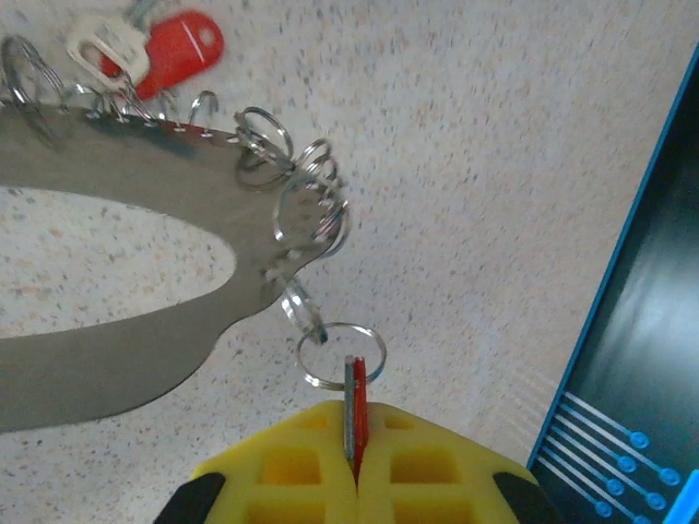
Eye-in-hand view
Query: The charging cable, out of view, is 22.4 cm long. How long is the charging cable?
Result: The charging cable is 22.4 cm long.
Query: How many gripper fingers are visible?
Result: Two fingers
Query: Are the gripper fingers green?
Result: No, they are yellow.
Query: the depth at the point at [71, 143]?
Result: 16.2 cm
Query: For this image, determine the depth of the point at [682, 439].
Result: 45.7 cm
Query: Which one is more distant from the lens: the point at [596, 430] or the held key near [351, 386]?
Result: The point at [596, 430]
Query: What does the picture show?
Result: A yellow gripper holds a thin red and silver item on a ring, beside a flat metal piece with many rings along its edge, on a speckled surface with a dark, blue-edged object at the right.
